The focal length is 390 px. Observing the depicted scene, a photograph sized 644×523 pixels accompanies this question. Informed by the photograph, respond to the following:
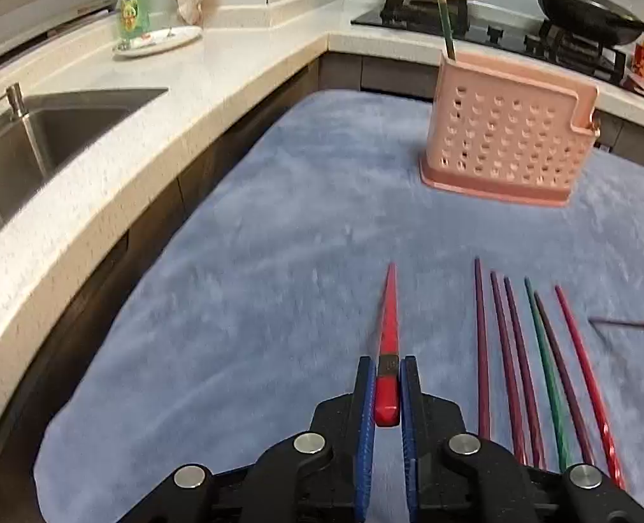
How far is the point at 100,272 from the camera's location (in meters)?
0.312

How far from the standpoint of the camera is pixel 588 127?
348mm

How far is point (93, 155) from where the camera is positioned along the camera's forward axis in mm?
364

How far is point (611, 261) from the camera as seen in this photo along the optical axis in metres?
0.334

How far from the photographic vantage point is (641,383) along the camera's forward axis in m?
0.235

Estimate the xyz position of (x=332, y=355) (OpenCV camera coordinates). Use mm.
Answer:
(6, 66, 269)

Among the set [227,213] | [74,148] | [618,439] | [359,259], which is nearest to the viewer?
[618,439]

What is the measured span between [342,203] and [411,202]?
7.1 cm

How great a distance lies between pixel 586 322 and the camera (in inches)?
11.09

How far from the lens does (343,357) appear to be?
0.267 m

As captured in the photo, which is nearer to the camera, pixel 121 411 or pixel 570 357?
pixel 121 411

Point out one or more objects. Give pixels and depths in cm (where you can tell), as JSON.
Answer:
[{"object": "blue plush-covered desk", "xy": [272, 247], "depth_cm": 34.3}, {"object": "perforated pink plastic basket", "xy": [504, 132], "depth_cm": 34.5}, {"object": "red chopstick", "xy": [388, 323]}]

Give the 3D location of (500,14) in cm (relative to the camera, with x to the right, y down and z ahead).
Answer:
(53.9, -80.7, 98.7)

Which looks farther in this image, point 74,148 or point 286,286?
point 74,148

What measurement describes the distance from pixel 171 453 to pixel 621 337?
36.9cm

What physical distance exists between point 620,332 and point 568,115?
219 millimetres

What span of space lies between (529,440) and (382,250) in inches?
7.82

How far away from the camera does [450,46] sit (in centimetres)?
32.9
